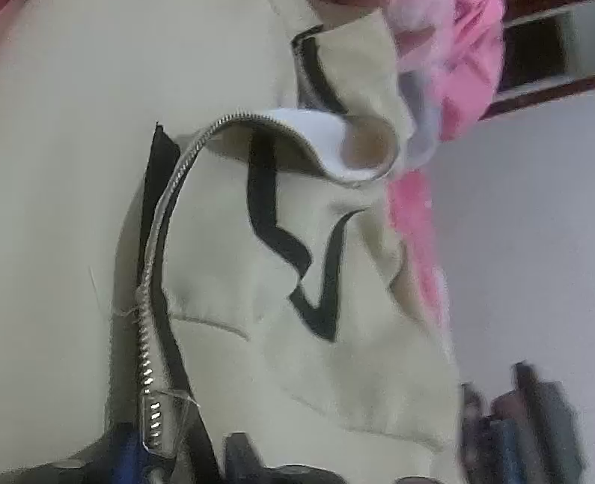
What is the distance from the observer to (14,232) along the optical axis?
0.373ft

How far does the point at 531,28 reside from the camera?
248.6 centimetres

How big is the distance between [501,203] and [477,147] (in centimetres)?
28.1

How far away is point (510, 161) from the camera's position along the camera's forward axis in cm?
190.0

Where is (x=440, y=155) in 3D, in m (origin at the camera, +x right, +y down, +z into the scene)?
(0.541, -0.328, 2.039)

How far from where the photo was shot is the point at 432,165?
6.618 feet

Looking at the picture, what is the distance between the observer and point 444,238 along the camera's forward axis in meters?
1.818

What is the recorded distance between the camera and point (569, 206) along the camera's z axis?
170.0 cm

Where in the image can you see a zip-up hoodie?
[46, 180]

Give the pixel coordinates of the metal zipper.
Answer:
[147, 356]

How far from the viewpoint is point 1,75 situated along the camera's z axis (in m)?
0.123

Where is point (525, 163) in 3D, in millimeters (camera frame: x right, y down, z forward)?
(817, -291, 1868)

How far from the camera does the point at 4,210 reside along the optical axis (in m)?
0.113
